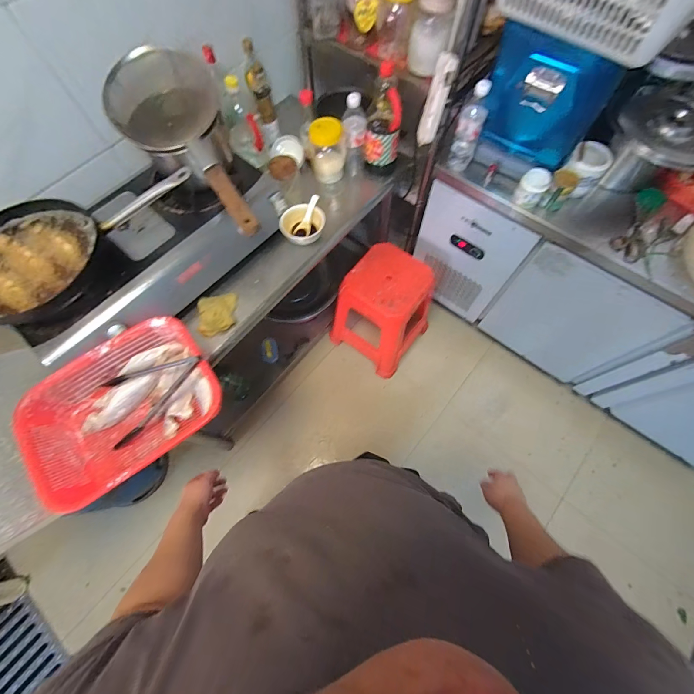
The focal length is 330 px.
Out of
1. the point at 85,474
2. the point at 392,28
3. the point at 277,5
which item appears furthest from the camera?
the point at 277,5

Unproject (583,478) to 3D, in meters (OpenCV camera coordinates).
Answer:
(1.044, 0.581, 1.446)

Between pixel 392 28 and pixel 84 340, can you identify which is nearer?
pixel 84 340

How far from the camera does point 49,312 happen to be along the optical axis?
0.698m

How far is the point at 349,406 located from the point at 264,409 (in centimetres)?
38.3

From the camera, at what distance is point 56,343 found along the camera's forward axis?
0.735 m

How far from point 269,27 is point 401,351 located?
1.237m

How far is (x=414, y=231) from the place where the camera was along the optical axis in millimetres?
1322

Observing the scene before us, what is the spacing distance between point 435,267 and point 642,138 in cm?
68.5

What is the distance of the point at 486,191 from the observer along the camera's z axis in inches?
39.70

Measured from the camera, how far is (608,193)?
1004 mm

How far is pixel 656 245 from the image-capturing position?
90.8 cm

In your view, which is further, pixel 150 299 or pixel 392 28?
pixel 392 28

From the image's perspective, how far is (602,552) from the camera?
136.2 centimetres

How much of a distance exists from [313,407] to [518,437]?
3.136 feet

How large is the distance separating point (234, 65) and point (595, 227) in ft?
4.202

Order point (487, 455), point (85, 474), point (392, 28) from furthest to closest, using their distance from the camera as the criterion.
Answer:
point (487, 455) → point (392, 28) → point (85, 474)

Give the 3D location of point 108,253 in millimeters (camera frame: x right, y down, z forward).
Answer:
(-537, -211, 738)

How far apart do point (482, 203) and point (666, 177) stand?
50.3 cm

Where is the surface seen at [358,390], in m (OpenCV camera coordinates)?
(0.056, 0.203, 1.539)

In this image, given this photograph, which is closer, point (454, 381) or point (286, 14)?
point (286, 14)

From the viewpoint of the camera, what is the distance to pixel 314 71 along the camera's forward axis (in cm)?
116.0

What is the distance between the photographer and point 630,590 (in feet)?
4.332
